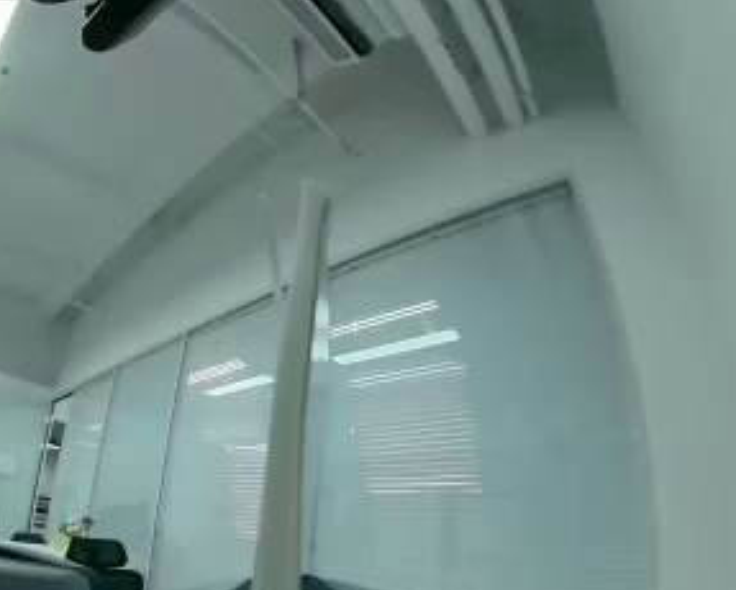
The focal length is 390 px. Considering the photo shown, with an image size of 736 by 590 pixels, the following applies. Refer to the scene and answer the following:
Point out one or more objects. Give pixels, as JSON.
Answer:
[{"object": "notebook", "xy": [285, 519]}]

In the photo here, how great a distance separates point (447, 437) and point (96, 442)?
2.759 meters

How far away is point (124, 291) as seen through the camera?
323.3 centimetres

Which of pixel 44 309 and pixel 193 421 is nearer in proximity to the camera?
pixel 193 421

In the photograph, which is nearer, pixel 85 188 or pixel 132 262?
pixel 85 188

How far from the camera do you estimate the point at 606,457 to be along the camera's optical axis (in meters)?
0.946

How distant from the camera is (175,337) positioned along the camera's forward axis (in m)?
2.316

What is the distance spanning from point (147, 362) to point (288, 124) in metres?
1.877

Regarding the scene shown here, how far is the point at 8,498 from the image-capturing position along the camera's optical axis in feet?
8.675

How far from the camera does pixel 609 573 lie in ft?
2.579

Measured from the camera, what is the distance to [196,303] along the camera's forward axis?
232.4 cm

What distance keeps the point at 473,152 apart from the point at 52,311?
4.516 meters

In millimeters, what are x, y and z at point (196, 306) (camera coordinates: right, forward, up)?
(-1074, 2314, -41)

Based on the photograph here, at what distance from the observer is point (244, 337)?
193.7 centimetres

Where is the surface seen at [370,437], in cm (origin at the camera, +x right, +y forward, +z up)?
(2.1, 131.8, -49.5)

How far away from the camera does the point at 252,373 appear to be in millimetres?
1773

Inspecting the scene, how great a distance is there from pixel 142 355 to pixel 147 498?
1.123 m

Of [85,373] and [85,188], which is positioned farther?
[85,373]
